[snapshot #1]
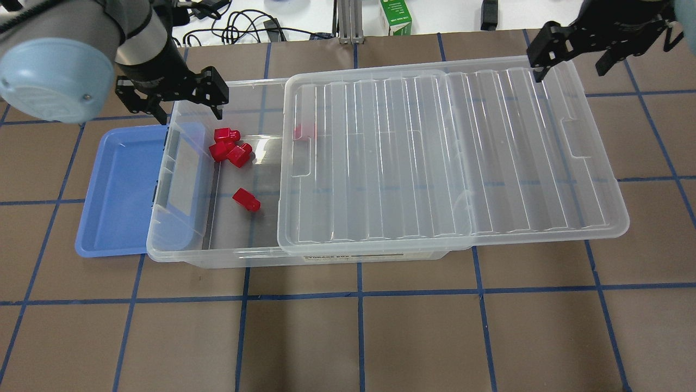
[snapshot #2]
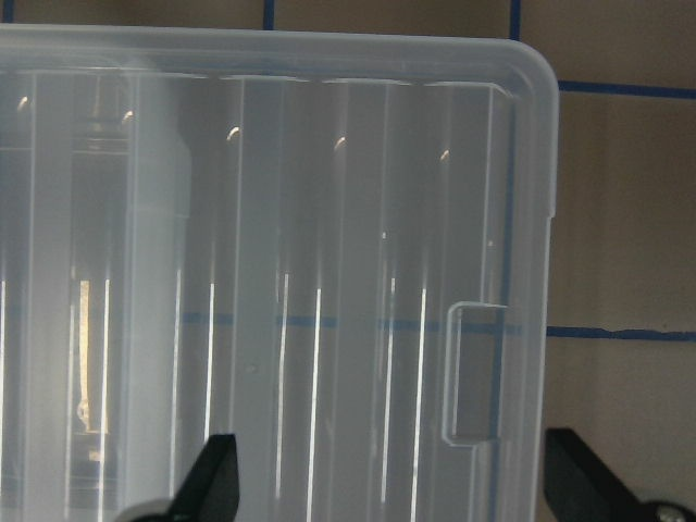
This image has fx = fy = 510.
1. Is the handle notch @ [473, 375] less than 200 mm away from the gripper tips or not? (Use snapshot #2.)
no
